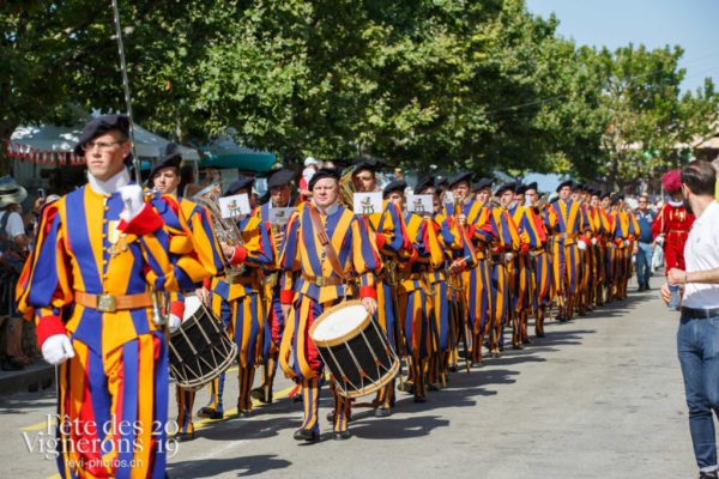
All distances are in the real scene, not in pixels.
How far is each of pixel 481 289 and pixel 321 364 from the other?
532 centimetres

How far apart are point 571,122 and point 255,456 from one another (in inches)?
1986

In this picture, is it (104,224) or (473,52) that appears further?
(473,52)

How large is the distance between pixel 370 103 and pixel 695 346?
77.0 ft

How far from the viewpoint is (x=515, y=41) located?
156ft

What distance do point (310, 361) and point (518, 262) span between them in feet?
23.9

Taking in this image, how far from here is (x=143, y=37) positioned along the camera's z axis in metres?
19.8

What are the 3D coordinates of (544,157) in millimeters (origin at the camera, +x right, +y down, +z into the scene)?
(8302, -3681, 52438)

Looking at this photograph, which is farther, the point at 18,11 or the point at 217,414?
the point at 18,11

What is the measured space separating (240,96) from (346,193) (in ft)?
32.7

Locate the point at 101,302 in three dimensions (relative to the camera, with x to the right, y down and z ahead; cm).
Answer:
(-129, 31, 584)

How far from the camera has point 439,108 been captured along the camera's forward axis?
3488 centimetres

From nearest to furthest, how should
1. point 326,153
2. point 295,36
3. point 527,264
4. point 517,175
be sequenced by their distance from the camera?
point 527,264, point 295,36, point 326,153, point 517,175

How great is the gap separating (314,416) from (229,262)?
67.4 inches

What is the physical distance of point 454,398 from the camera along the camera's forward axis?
11.0 metres

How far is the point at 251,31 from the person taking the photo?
70.5 feet

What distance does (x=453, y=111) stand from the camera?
119ft

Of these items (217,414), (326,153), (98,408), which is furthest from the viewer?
(326,153)

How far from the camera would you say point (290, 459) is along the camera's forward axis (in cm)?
815

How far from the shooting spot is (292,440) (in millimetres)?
8938

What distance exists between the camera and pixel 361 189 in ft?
34.7

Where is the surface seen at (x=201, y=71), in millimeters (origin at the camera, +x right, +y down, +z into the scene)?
(-2716, -2902, 20156)

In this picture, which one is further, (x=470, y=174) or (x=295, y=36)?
(x=295, y=36)
